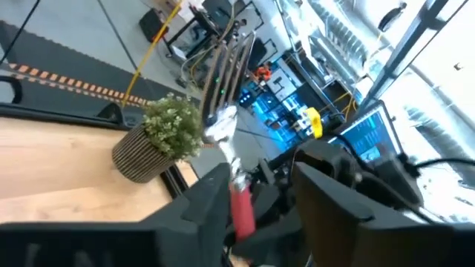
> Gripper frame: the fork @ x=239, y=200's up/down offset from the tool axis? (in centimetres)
down: 3.8
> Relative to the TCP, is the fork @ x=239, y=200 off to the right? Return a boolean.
False
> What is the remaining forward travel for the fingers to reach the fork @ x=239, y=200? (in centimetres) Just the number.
3.7
